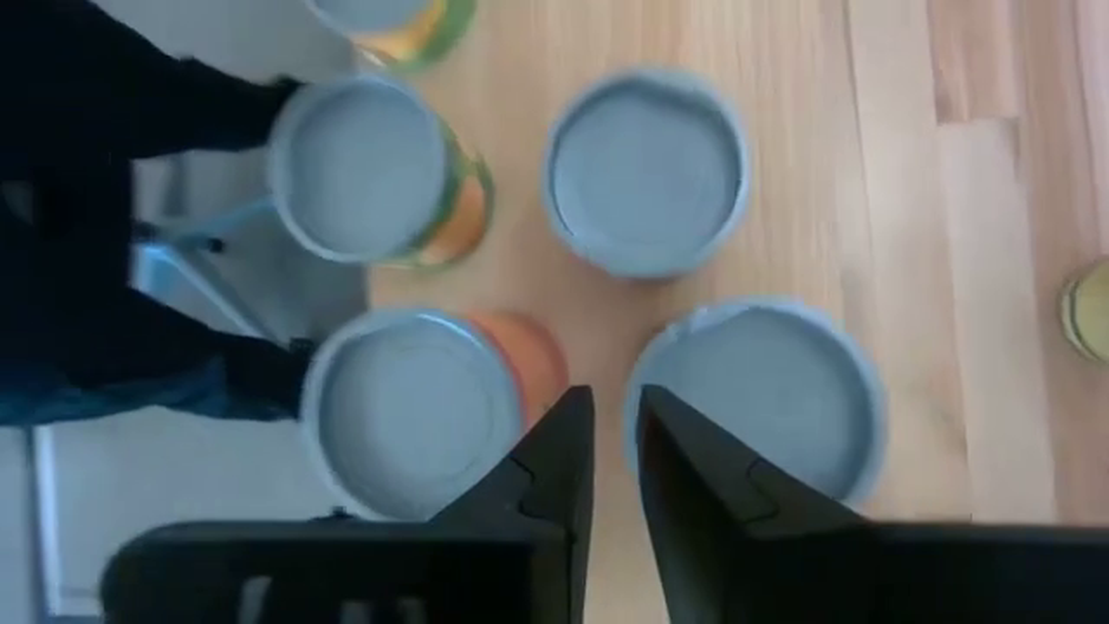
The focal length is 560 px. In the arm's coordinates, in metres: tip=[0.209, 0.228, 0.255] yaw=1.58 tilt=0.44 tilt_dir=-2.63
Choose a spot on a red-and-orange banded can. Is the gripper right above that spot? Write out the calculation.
Red-and-orange banded can: at (402, 32)
Going straight down, the gripper lands at: (668, 352)
Offset right in the picture ≈ -0.097 m
Offset up in the picture ≈ 0.133 m
Picture right, in the arm's axes = (cos(yaw), sin(yaw)) = (cos(1.58), sin(1.58)) = (-0.009, 1.000)
Picture up, in the arm's axes = (-sin(yaw), cos(yaw)) = (-1.000, -0.009)
Move = offset right × picture right + offset up × picture up = -0.097 × (-0.009, 1.000) + 0.133 × (-1.000, -0.009) = (-0.132, -0.098) m
Target = tip + move = (0.209, 0.228) + (-0.132, -0.098) = (0.077, 0.130) m
Length of the move = √((-0.132)² + (-0.098)²) = 0.164 m
Lined up (within 0.02 m)? 0.164 ≥ 0.02, so no
